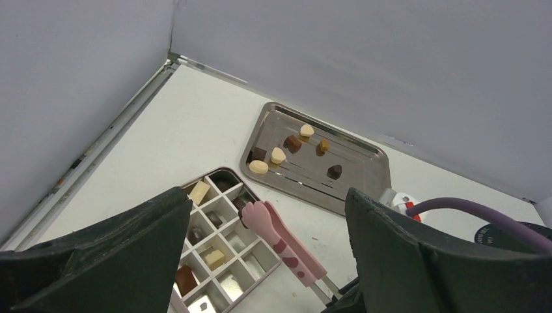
Horizontally, the dark chocolate near 213,218 falls on this side of the gripper in the photo: left
The direction the brown chunk near 187,283 must move sideways to be horizontally centred in the image is right.
In image terms, the vertical direction the dark chocolate near 213,218 must move to reach the brown chunk near 187,283 is down.
